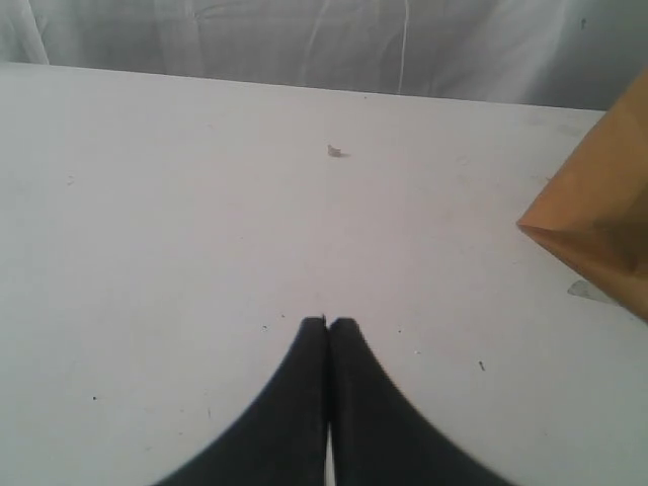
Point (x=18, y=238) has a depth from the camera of 37.2 centimetres.
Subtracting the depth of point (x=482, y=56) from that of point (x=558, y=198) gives -29.9 centimetres.
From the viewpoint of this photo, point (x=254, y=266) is 36.0 centimetres away.
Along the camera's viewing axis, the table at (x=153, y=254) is 36.5 centimetres out.
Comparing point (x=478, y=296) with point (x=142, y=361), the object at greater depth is point (x=478, y=296).
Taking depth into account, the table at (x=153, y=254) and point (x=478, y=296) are 23.5 centimetres apart.
